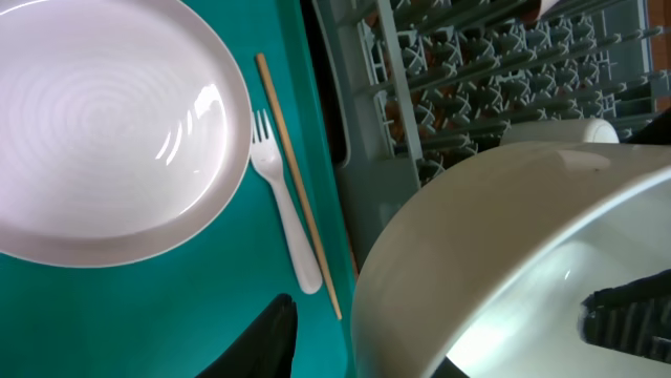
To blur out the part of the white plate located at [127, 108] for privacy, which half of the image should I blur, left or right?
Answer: left
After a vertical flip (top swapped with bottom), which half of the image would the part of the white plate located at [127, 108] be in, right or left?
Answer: left
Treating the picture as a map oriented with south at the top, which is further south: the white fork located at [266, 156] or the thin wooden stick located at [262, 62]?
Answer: the thin wooden stick
